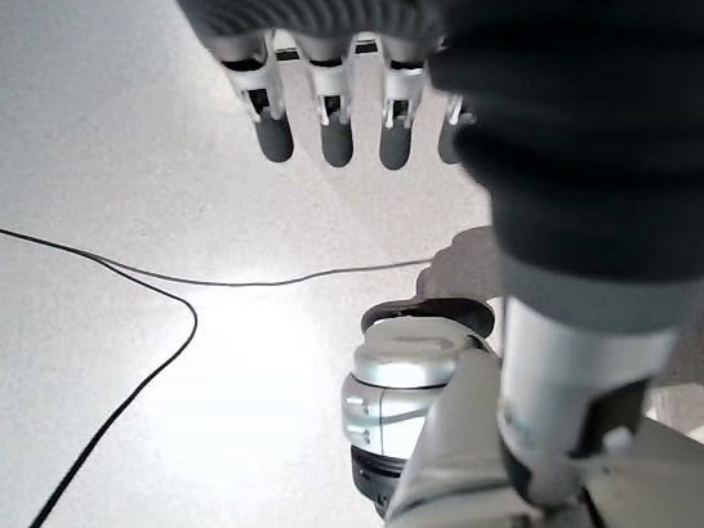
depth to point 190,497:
0.56 m
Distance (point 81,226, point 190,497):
0.44 m
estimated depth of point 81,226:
0.63 m
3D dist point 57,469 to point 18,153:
0.49 m
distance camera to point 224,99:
0.66 m
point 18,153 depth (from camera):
0.66 m
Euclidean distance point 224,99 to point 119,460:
0.57 m
